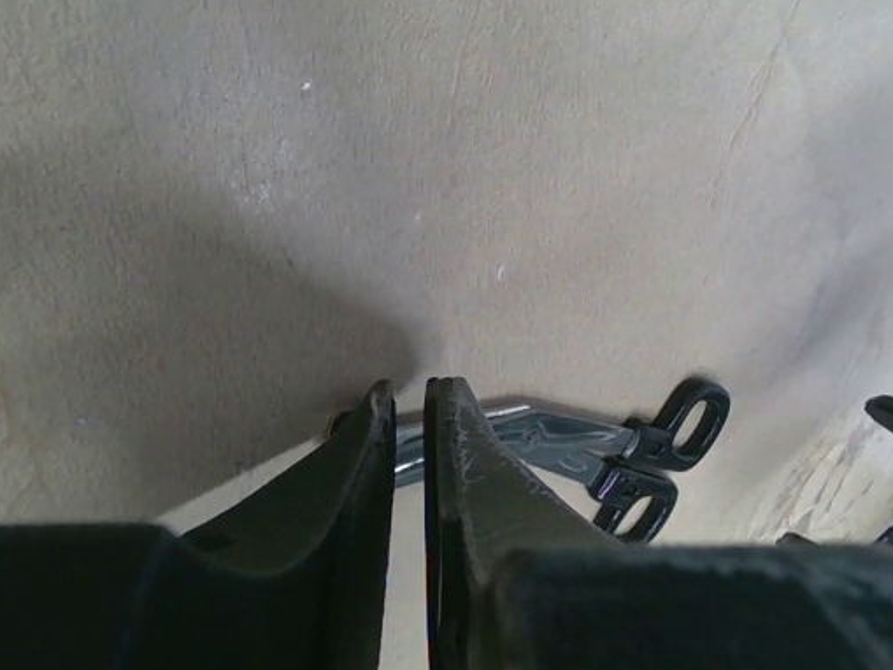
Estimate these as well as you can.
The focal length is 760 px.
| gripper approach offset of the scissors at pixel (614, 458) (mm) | 21 |
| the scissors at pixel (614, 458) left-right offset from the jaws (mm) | 50 right |
